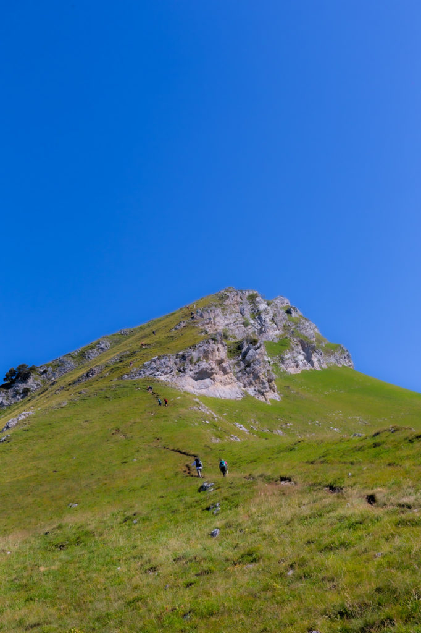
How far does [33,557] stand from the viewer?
23000mm

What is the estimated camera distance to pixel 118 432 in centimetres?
5147

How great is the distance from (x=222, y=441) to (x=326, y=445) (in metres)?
18.0

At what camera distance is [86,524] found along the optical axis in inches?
1077

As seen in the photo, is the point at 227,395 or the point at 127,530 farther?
the point at 227,395

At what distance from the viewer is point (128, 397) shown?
6519cm

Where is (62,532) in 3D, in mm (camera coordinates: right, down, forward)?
(-11940, 17351, 27000)

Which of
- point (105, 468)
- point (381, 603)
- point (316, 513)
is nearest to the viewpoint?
point (381, 603)

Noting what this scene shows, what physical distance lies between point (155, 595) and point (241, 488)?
1412 cm

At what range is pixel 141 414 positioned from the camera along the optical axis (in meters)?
56.4

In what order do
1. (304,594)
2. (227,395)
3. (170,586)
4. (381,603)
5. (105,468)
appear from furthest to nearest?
(227,395) > (105,468) > (170,586) > (304,594) > (381,603)

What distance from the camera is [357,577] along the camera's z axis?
33.8ft

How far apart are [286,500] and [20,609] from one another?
1480 centimetres

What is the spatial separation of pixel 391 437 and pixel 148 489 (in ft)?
75.2

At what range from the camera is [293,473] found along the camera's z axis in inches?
1054

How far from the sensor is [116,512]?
95.1ft

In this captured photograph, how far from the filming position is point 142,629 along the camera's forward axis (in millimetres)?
11648

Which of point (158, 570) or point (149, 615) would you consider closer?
point (149, 615)

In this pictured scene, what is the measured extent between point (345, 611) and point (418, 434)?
66.8 ft

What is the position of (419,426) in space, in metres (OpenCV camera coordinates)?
(44.31, 23.23, 71.19)

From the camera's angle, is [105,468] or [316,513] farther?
[105,468]

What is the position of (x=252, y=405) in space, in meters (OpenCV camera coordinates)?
(9.22, 19.74, 74.31)

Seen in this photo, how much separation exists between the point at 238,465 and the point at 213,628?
26300mm
